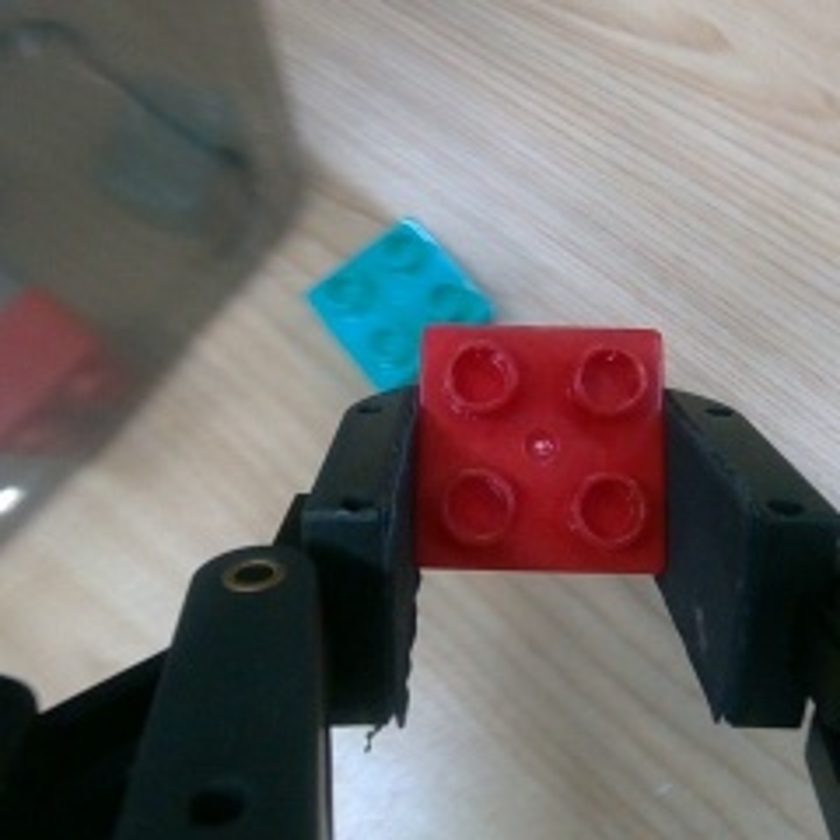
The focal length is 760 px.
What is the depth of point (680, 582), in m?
0.091
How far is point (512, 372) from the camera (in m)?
0.097
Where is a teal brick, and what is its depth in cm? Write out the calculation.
Position in the image: (404, 302)
Endpoints: (340, 348), (458, 260)
Span in the image = √((458 - 340)² + (348 - 260)²) = 147 px
Real span ≈ 3.3 cm
Depth = focal length · real span / span in the image = 760 · 3.3 / 147 = 17.1 cm
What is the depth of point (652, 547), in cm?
9.7
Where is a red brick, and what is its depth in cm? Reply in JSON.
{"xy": [537, 449], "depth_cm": 9.8}
